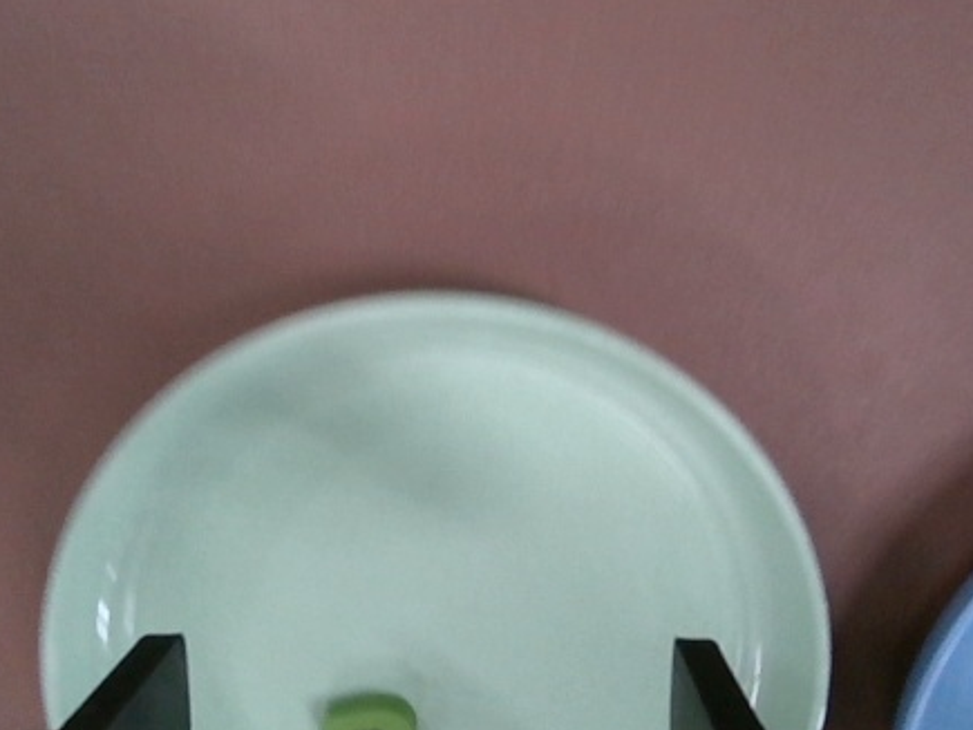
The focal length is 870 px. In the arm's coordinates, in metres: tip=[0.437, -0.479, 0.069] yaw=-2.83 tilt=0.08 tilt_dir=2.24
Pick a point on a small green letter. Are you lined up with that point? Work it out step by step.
Small green letter: pixel (370, 728)
Where the gripper would land: (437, 550)
Offset right in the image: about -0.020 m
Offset up in the image: about -0.048 m
Image right, in the arm's axes = (cos(yaw), sin(yaw)) = (cos(-2.83), sin(-2.83)) = (-0.952, -0.307)
Image up, in the arm's axes = (-sin(yaw), cos(yaw)) = (0.307, -0.952)
Move = offset right * image right + offset up * image up = -0.020 * (-0.952, -0.307) + (-0.048) * (0.307, -0.952) = (0.004, 0.052) m
Target = tip + move = (0.437, -0.479) + (0.004, 0.052) = (0.441, -0.427) m
Distance to move = sqrt(0.004^2 + 0.052^2) = 0.052 m
Lined up (within 0.02 m)? 0.052 >= 0.02, so no
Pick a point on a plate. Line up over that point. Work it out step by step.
Plate: pixel (459, 504)
Where the gripper would land: (437, 550)
Offset right in the image: about 0.006 m
Offset up in the image: about 0.013 m
Image right, in the arm's axes = (cos(yaw), sin(yaw)) = (cos(-2.83), sin(-2.83)) = (-0.952, -0.307)
Image up, in the arm's axes = (-sin(yaw), cos(yaw)) = (0.307, -0.952)
Move = offset right * image right + offset up * image up = 0.006 * (-0.952, -0.307) + 0.013 * (0.307, -0.952) = (-0.002, -0.014) m
Target = tip + move = (0.437, -0.479) + (-0.002, -0.014) = (0.435, -0.493) m
Distance to move = sqrt((-0.002)^2 + (-0.014)^2) = 0.014 m
Lined up before moving (within 0.02 m)? 0.014 < 0.02, so yes
